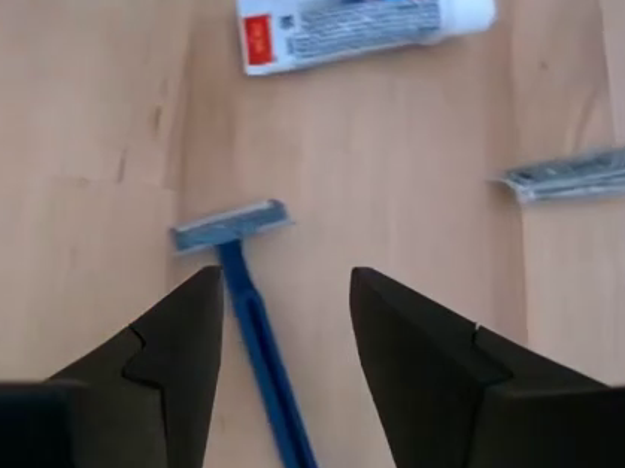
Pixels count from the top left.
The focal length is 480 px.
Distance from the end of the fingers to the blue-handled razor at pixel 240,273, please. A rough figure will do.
Roughly 6 cm.
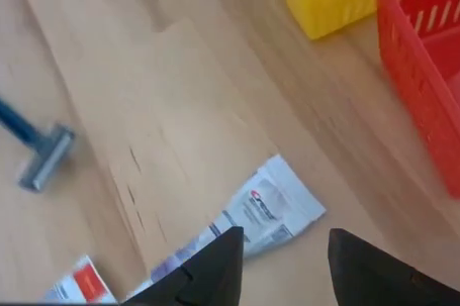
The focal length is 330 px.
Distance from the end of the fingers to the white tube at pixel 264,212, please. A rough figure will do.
Roughly 5 cm.
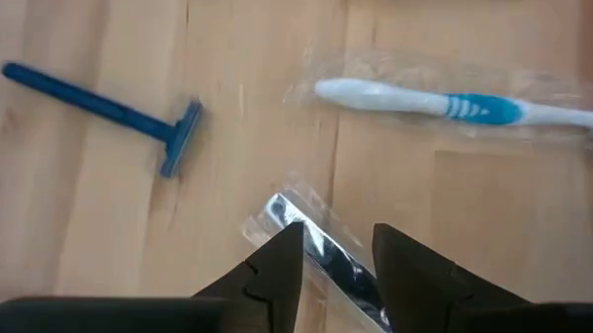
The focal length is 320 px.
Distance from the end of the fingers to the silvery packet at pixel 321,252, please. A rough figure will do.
Roughly 4 cm.
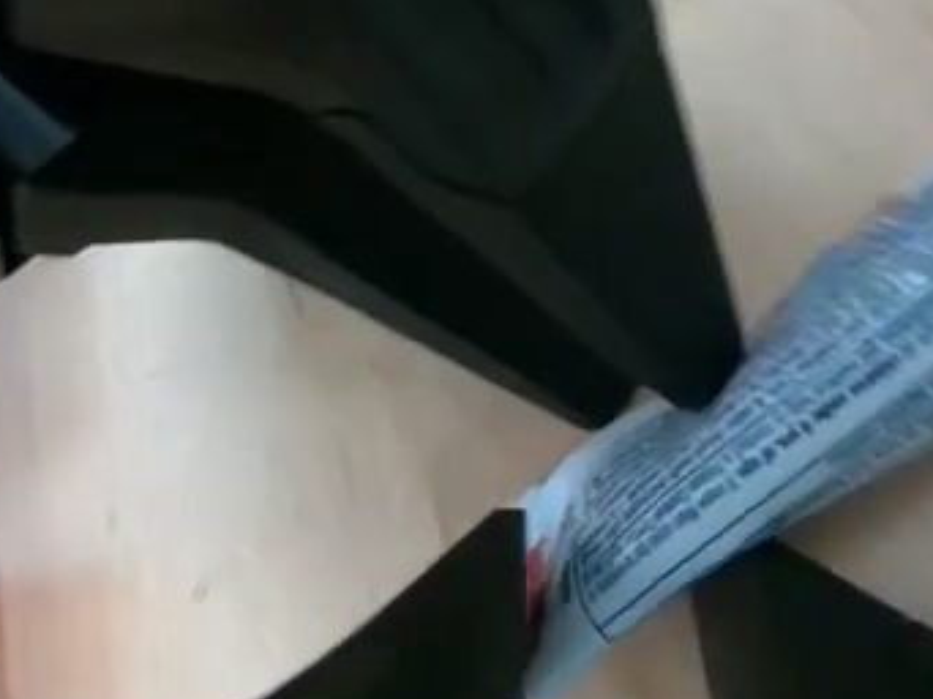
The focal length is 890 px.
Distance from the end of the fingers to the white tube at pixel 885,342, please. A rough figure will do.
Roughly 4 cm.
